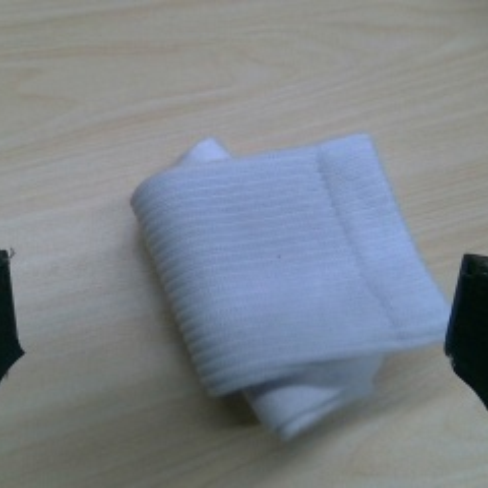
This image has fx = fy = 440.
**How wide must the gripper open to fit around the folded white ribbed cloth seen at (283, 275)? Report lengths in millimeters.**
76 mm

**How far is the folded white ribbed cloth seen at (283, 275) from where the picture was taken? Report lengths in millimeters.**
130 mm

